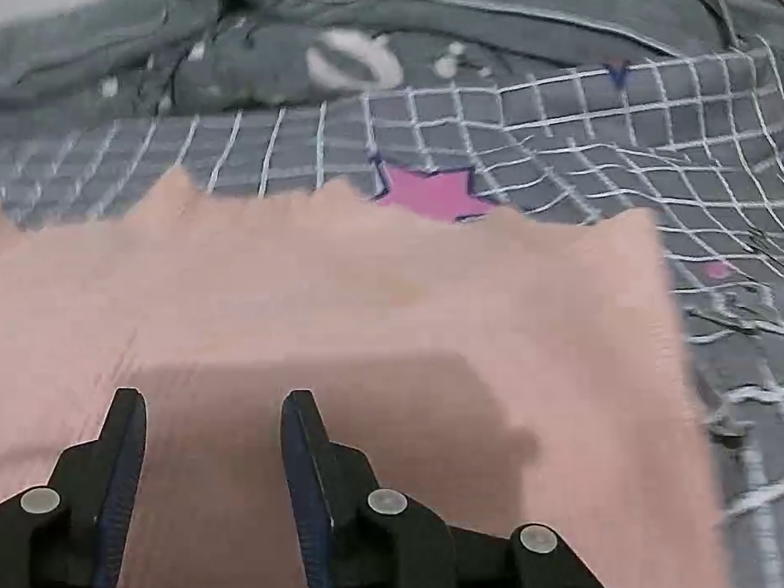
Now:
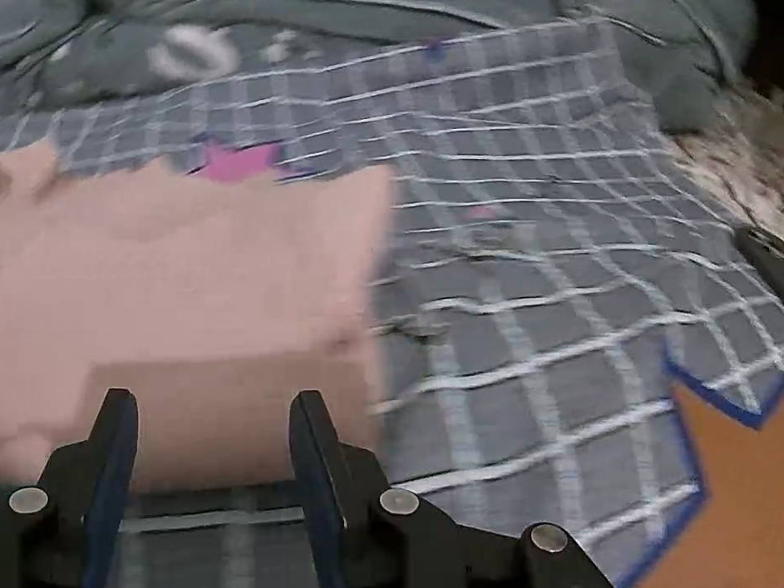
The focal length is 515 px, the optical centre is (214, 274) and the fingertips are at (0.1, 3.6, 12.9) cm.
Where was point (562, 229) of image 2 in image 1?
out of view
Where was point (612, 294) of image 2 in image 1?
out of view
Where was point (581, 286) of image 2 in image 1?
out of view
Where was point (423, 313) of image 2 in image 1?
[728, 405]
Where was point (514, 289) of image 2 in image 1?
[783, 370]
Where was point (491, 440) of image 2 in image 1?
out of view
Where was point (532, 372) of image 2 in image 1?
out of view
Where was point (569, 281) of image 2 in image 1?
out of view
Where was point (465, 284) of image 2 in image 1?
[746, 365]
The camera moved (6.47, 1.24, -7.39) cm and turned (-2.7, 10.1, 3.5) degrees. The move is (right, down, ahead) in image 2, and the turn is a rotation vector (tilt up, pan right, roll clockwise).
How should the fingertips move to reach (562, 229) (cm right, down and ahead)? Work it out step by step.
In image 1: out of view, so can't triangulate
Estimated depth ≈ 25.2 cm
Right of the camera ≈ 20.5 cm
Down from the camera ≈ -2.7 cm
Offset = (right, down, depth) - fingertips = (20.5, -2.7, 25.2) - (0.1, 3.6, 12.9) = (20.4, -6.3, 12.3) cm
Between the fingers? no
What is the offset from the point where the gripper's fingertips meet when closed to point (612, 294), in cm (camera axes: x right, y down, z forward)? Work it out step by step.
In image 1: out of view, so can't triangulate
Estimated depth ≈ 19.0 cm
Right of the camera ≈ 18.8 cm
Down from the camera ≈ 0.9 cm
Offset = (right, down, depth) - fingertips = (18.8, 0.9, 19.0) - (0.1, 3.6, 12.9) = (18.7, -2.7, 6.1) cm
Between the fingers? no
